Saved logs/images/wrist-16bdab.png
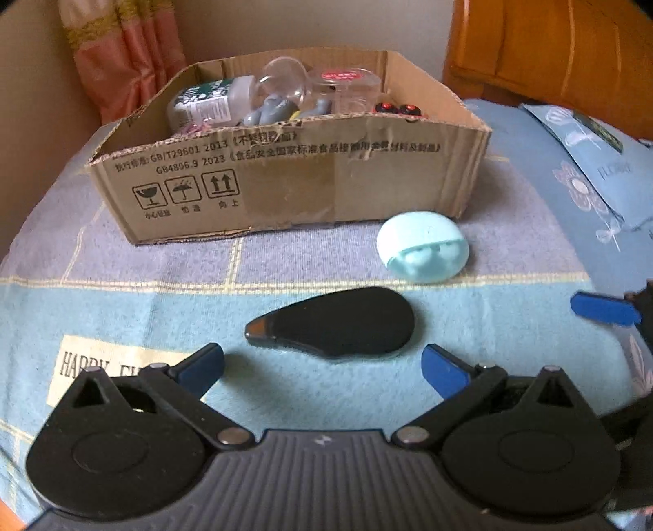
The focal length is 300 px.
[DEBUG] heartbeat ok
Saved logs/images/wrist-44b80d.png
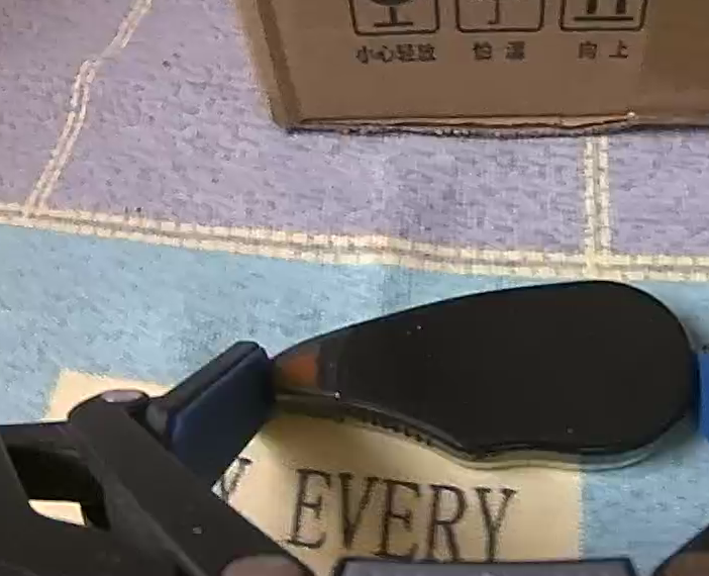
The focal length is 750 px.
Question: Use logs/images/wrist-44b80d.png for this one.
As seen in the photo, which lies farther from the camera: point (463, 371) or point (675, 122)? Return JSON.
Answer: {"value": "point (675, 122)"}

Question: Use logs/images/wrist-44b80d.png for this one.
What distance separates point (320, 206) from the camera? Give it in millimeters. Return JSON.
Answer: {"value_mm": 188}

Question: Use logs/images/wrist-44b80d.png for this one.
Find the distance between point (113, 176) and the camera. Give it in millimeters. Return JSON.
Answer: {"value_mm": 203}

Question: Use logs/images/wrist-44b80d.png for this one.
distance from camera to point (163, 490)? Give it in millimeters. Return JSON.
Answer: {"value_mm": 82}

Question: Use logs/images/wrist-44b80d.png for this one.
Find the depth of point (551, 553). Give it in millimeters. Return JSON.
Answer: {"value_mm": 139}

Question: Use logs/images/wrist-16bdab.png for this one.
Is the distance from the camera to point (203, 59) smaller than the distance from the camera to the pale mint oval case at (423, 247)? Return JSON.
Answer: {"value": false}

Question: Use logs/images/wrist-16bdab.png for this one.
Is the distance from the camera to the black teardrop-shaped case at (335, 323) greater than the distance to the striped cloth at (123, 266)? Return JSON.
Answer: {"value": false}

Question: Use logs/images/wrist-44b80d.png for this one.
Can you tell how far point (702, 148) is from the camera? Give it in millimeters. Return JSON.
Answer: {"value_mm": 183}

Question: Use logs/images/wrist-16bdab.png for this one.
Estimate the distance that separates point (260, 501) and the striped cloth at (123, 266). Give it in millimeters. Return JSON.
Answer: {"value_mm": 204}

